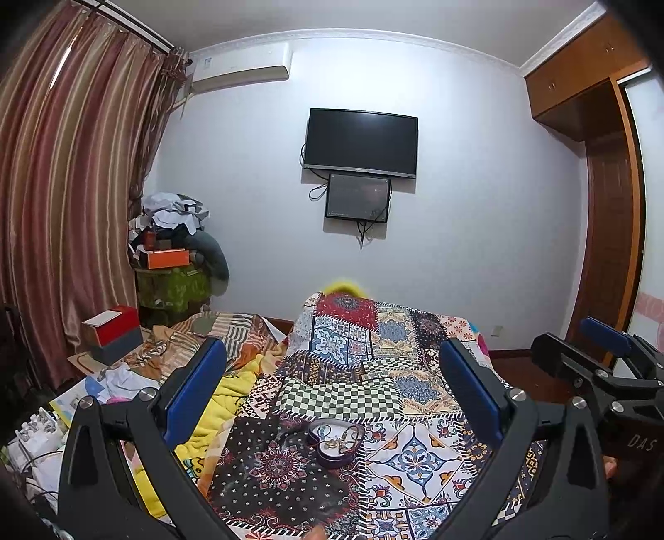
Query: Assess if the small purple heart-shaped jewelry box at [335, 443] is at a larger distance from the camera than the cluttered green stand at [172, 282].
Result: No
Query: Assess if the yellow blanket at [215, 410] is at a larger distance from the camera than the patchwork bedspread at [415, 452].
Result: Yes
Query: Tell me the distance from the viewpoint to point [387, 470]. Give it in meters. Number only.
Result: 0.314
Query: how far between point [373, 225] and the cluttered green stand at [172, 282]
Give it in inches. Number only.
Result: 53.0
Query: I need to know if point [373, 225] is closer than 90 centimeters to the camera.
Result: No
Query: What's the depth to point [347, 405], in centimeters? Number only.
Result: 47.0
